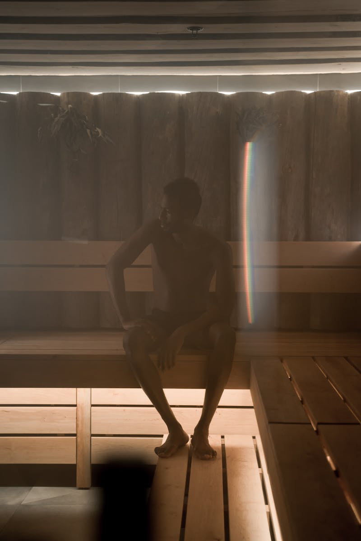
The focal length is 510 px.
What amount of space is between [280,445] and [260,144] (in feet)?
8.85

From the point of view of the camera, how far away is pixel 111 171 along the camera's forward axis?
13.2 feet

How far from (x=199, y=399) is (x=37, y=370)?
1.40m

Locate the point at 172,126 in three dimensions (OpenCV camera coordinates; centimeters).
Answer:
(-6, -113, 398)

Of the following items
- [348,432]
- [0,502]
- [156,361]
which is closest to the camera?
[348,432]

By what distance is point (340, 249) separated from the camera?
12.8 ft

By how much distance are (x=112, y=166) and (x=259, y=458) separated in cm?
239

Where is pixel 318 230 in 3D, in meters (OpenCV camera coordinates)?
(1.07, -0.31, 3.97)

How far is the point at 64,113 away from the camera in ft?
12.8

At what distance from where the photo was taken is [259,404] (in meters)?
2.35

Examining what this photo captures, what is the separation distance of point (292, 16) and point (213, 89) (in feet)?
3.18

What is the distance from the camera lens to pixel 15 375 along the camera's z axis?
3000mm

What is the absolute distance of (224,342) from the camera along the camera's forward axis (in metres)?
2.77

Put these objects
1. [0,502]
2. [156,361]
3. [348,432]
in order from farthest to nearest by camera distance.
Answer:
[0,502]
[156,361]
[348,432]

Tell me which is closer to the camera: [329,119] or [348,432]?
[348,432]

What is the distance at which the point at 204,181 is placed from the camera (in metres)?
3.99

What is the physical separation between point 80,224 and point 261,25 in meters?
1.95

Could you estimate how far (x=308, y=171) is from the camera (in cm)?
397

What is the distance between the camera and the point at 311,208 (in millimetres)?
3967

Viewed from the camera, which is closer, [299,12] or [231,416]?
[299,12]

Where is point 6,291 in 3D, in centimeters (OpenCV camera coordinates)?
(-138, 17, 405)

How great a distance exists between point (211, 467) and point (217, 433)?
4.35 ft

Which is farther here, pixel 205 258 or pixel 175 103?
pixel 175 103
